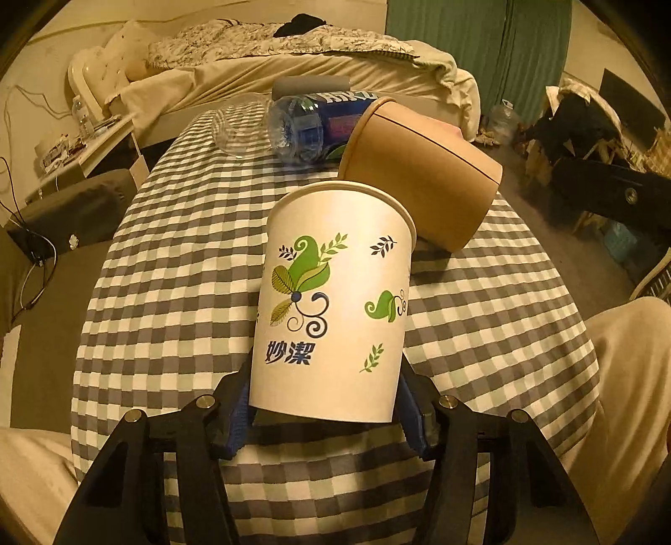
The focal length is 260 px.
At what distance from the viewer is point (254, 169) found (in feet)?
0.738

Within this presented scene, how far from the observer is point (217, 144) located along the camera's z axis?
0.258m

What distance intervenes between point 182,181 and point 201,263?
0.125m

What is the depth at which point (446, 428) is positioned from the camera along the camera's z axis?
0.066 m

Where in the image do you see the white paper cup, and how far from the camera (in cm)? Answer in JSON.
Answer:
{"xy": [335, 302], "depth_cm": 7.9}

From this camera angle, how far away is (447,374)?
12.1 cm

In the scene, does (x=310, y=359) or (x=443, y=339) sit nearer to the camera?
(x=310, y=359)

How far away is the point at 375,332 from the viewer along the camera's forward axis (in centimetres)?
8.0

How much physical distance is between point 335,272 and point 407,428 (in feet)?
0.198

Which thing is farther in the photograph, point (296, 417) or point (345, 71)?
point (345, 71)

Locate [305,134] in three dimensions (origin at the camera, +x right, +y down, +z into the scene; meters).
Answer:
(-0.017, -0.128, 0.190)

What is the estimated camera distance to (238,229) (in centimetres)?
17.6

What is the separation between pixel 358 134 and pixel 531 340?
0.562 ft

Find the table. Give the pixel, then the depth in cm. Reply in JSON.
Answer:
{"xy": [176, 252], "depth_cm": 16.2}

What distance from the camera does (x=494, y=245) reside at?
0.180 meters

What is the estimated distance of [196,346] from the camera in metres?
0.124

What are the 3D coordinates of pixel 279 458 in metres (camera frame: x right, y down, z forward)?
(-0.021, 0.076, 0.095)

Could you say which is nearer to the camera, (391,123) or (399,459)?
(399,459)
